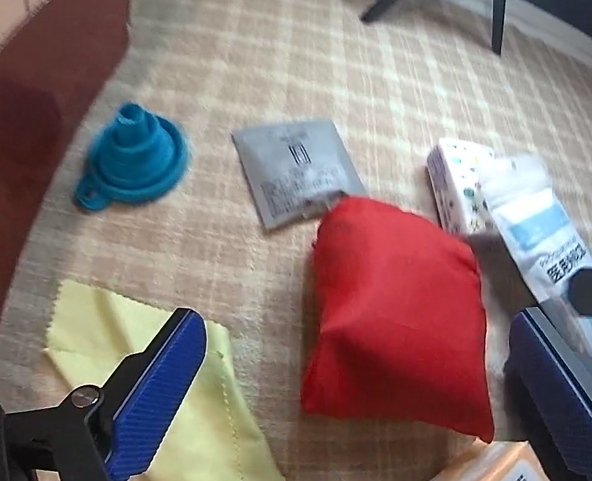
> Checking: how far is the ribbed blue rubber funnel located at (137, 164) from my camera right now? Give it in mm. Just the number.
215
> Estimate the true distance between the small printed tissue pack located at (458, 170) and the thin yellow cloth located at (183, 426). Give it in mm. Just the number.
227
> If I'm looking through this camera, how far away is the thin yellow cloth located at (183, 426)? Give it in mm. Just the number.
181
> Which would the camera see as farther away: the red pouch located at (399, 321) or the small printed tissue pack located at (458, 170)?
small printed tissue pack
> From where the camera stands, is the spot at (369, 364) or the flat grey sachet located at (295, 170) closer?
spot at (369, 364)
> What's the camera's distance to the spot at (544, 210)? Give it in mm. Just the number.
251
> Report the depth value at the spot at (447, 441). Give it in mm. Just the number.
200
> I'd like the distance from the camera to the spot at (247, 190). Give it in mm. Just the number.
245
